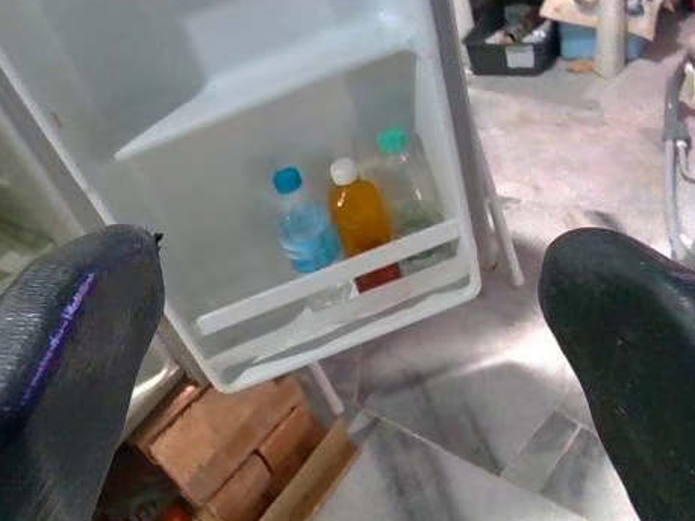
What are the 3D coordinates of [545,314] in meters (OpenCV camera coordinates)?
(0.033, 0.009, 0.105)

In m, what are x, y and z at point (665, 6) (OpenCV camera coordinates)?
(0.748, -0.599, 1.457)

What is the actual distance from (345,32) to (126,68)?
0.208 metres

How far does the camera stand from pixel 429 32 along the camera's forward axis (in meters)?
0.557

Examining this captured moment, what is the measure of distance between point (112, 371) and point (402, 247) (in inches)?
24.50

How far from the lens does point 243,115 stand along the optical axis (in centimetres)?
60.3

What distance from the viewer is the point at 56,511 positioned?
0.221ft

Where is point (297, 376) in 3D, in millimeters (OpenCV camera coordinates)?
(-78, 177, 958)

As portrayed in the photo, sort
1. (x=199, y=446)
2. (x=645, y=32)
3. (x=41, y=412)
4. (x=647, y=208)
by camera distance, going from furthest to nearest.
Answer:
(x=645, y=32), (x=647, y=208), (x=199, y=446), (x=41, y=412)

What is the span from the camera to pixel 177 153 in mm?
602

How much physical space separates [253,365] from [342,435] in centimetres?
28.3

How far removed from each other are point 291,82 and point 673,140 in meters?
0.992

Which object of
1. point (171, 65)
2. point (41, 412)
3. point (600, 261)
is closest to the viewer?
point (41, 412)

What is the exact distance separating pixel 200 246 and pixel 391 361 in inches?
19.35

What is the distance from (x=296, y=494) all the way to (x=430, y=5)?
0.673 metres

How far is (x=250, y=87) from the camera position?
565 millimetres

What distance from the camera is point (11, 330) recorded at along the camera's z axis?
0.208 ft

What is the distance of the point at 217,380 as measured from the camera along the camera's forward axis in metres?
0.728

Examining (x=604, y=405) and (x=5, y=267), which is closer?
(x=604, y=405)

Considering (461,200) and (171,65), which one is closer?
(171,65)

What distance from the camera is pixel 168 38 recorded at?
1.821 feet

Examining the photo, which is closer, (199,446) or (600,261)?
(600,261)

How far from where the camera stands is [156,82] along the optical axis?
1.854ft
